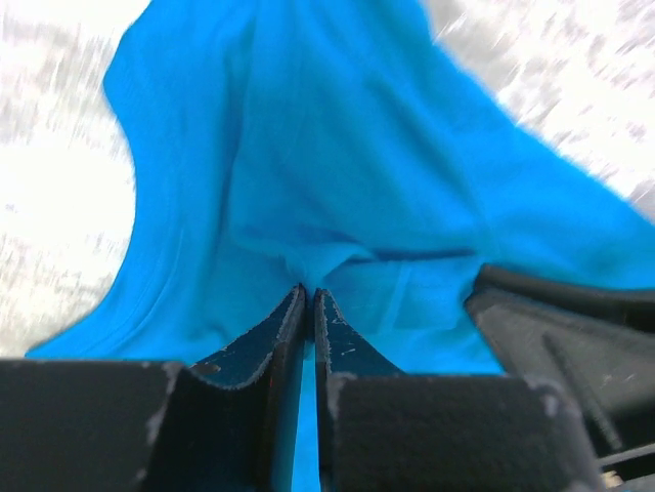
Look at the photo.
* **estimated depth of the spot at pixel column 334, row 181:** 19.0 centimetres.
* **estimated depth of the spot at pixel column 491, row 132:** 20.4 centimetres.
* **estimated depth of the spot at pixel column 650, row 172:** 25.7 centimetres.
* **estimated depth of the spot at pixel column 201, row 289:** 19.4 centimetres.
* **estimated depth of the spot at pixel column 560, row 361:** 16.8 centimetres.
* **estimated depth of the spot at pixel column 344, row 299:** 21.8 centimetres.
